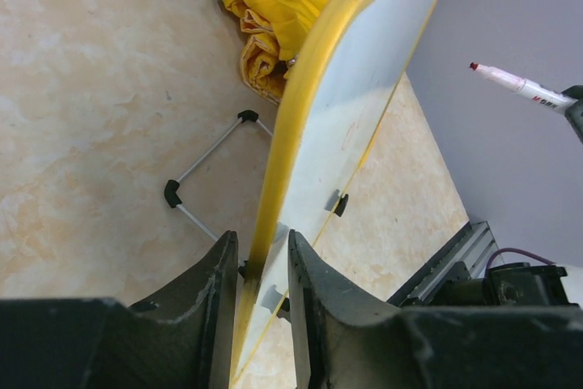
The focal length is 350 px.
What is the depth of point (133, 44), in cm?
33.6
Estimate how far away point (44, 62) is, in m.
0.28
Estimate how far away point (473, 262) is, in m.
0.67
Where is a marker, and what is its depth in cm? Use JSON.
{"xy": [527, 88], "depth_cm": 20.8}
